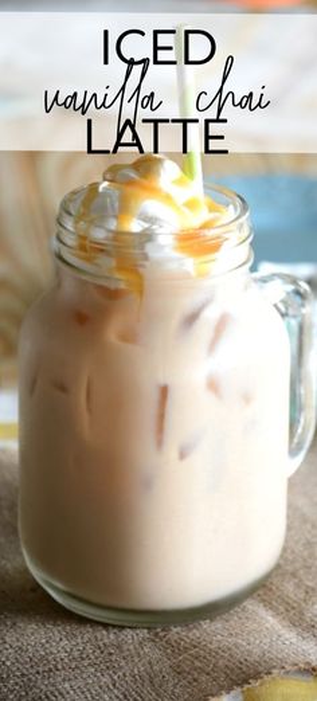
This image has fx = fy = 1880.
To grasp the whipped cream topping at column 148, row 220, the gripper must open about 52 mm.
In camera coordinates, the jar rim at column 139, row 241 has a depth of 570 mm.
The drinking straw at column 188, row 113 is at a depth of 588 mm.
From where the picture was taken, the whipped cream topping at column 148, row 220 is about 576 mm away.
Taking its longest dimension, the jar rim at column 139, row 241 measures about 61 mm.
